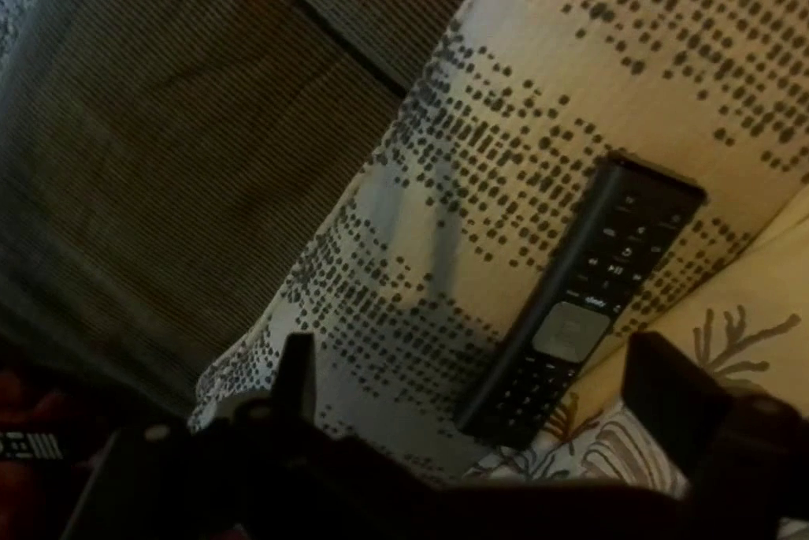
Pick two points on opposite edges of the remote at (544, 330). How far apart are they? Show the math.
Physical size ≈ 18.5 cm
Edges: (471, 434), (660, 169)
Size in pixels = √((660 − 471)² + (434 − 169)²) = 325 px
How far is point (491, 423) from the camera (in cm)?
35.5
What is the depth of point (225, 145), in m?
0.510
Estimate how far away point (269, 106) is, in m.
0.493
